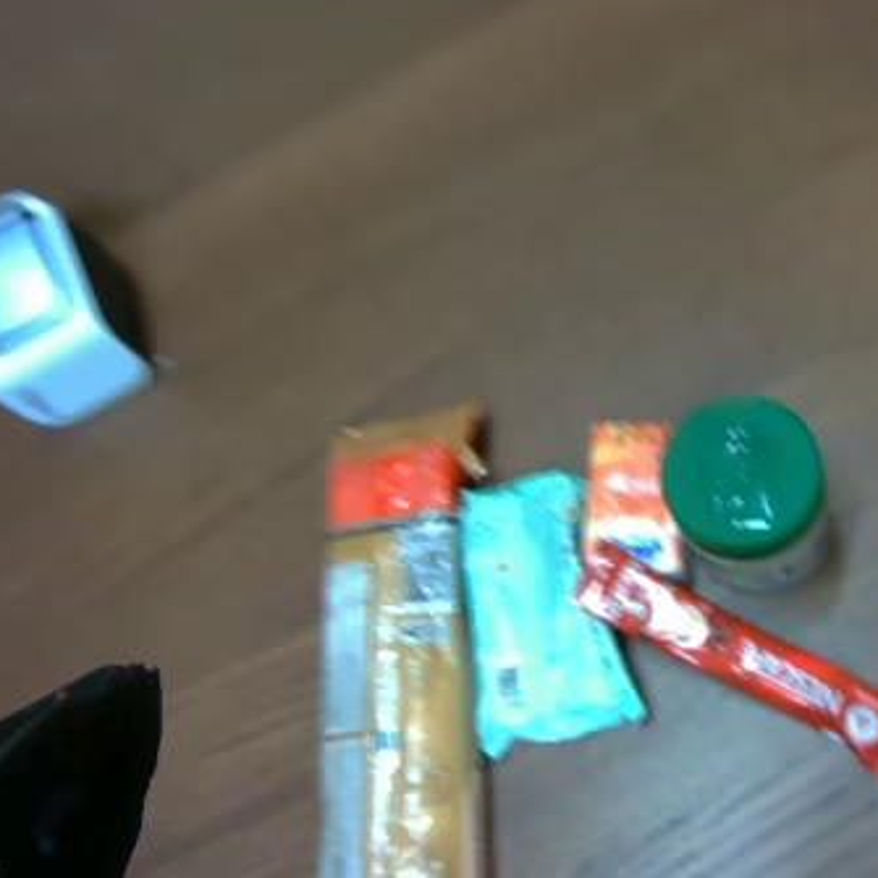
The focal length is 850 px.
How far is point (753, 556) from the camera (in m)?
0.34
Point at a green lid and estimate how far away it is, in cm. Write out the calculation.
Pixel: (743, 459)
Edges: (664, 478), (824, 478)
Size in the image = 824 − 664 = 160 px
Real size ≈ 6.3 cm
Depth = focal length × real size ÷ size in the image = 850 × 6.3 ÷ 160 = 33.5 cm
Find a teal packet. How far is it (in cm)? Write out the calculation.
Pixel: (556, 690)
Edges: (501, 486), (566, 740)
Size in the image = √((566 − 501)² + (740 − 486)²) = 262 px
Real size ≈ 12.6 cm
Depth = focal length × real size ÷ size in the image = 850 × 12.6 ÷ 262 = 40.9 cm
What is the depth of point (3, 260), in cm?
54.6
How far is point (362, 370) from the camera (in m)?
0.53
